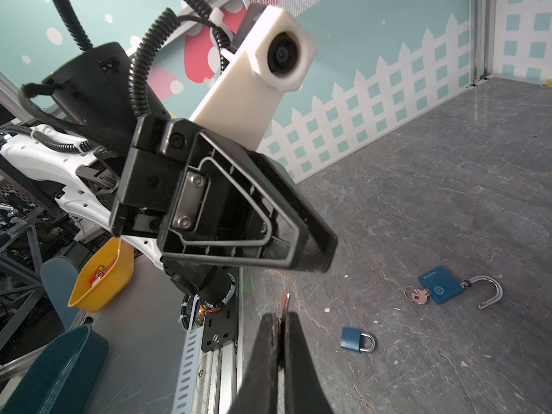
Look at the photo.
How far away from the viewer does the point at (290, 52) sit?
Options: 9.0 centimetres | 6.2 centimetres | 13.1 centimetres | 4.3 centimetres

13.1 centimetres

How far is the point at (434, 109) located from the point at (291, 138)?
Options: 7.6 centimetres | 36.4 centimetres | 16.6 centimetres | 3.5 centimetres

36.4 centimetres

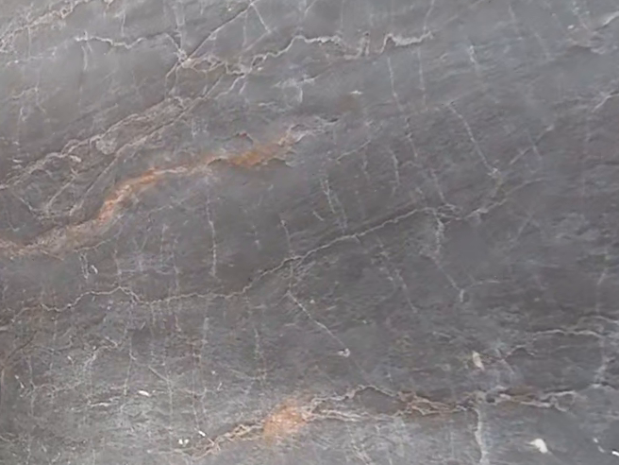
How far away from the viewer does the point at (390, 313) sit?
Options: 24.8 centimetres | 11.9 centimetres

24.8 centimetres

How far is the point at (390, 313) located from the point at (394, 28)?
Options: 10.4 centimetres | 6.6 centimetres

10.4 centimetres

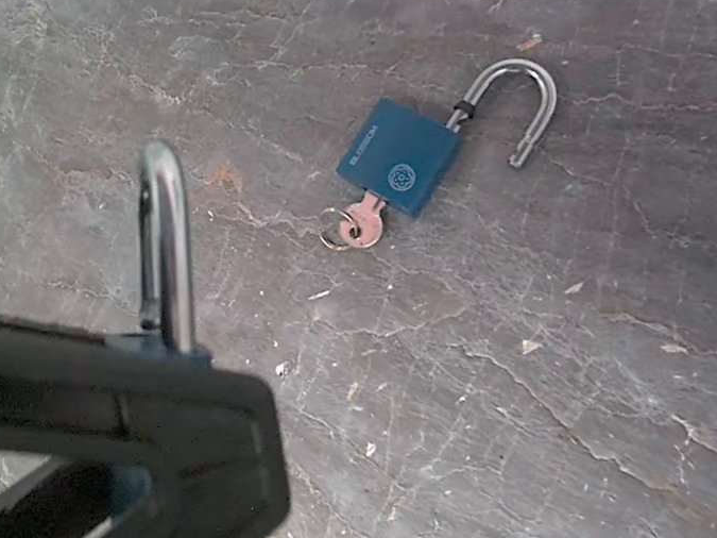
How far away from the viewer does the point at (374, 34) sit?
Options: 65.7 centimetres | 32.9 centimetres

32.9 centimetres

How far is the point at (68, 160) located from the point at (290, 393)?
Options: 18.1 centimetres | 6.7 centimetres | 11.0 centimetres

18.1 centimetres

